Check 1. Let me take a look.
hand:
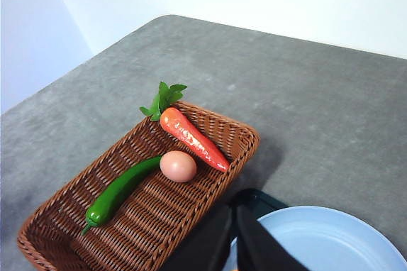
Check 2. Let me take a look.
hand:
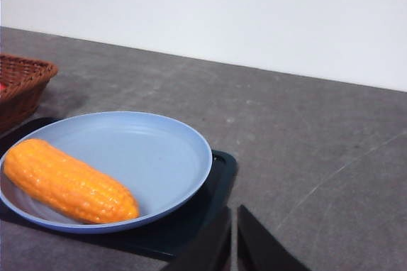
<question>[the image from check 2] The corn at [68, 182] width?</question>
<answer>The corn at [68, 182]: about 45 mm.</answer>
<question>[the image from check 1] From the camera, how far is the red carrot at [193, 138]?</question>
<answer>466 mm.</answer>
